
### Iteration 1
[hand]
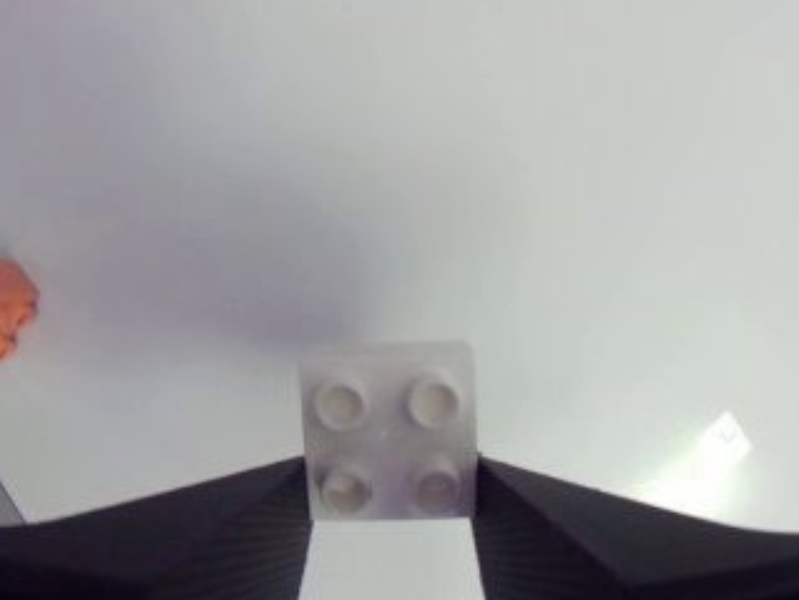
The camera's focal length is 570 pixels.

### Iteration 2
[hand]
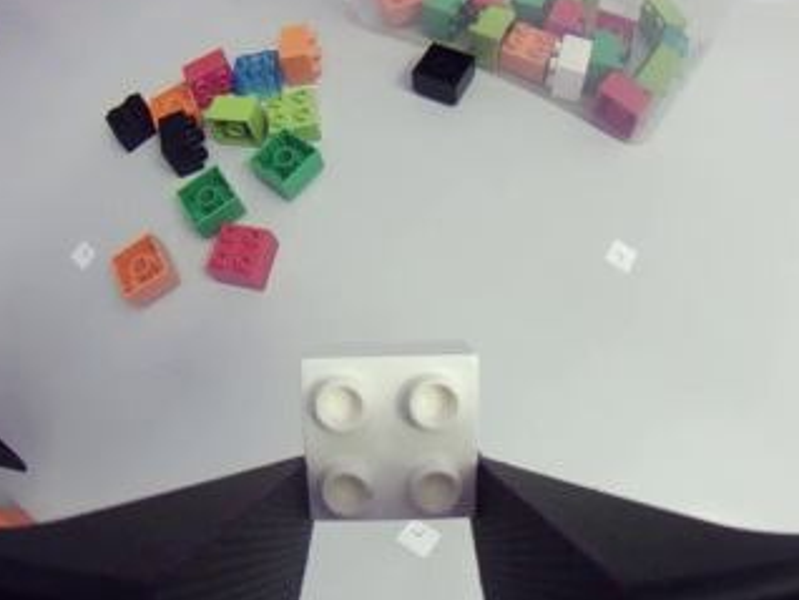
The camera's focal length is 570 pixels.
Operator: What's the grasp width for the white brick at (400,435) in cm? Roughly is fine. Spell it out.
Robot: three centimetres
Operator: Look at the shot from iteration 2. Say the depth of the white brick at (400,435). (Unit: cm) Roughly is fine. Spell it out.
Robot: ten centimetres
